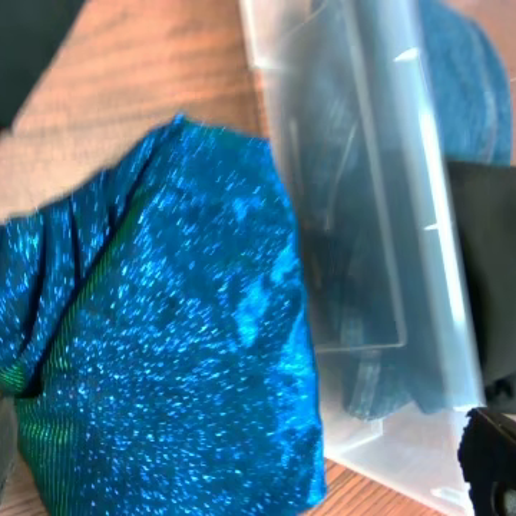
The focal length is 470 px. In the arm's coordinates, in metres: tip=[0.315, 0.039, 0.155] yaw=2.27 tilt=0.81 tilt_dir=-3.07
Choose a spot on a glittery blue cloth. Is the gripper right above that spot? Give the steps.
Glittery blue cloth: at (144, 344)
Going straight down, the gripper lands at: (101, 383)
Error right in the image ≈ 0.016 m
Error up in the image ≈ 0.015 m
Image right, in the arm's axes = (cos(yaw), sin(yaw)) = (cos(2.27), sin(2.27)) = (-0.644, 0.765)
Image up, in the arm's axes = (-sin(yaw), cos(yaw)) = (-0.765, -0.644)
Move = error right * image right + error up * image up = 0.016 * (-0.644, 0.765) + 0.015 * (-0.765, -0.644) = (-0.022, 0.003) m
Goal = tip + move = (0.315, 0.039) + (-0.022, 0.003) = (0.293, 0.042) m
Distance to move = sqrt((-0.022)^2 + 0.003^2) = 0.022 m
Lined up (within 0.02 m)? 0.022 >= 0.02, so no
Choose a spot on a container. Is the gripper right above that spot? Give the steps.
Container: at (351, 122)
Going straight down, the gripper lands at: (101, 383)
Error right in the image ≈ 0.123 m
Error up in the image ≈ 0.133 m
Image right, in the arm's axes = (cos(yaw), sin(yaw)) = (cos(2.27), sin(2.27)) = (-0.644, 0.765)
Image up, in the arm's axes = (-sin(yaw), cos(yaw)) = (-0.765, -0.644)
Move = error right * image right + error up * image up = 0.123 * (-0.644, 0.765) + 0.133 * (-0.765, -0.644) = (-0.181, 0.008) m
Goal = tip + move = (0.315, 0.039) + (-0.181, 0.008) = (0.134, 0.047) m
Distance to move = sqrt((-0.181)^2 + 0.008^2) = 0.181 m
Lined up (within 0.02 m)? 0.181 >= 0.02, so no
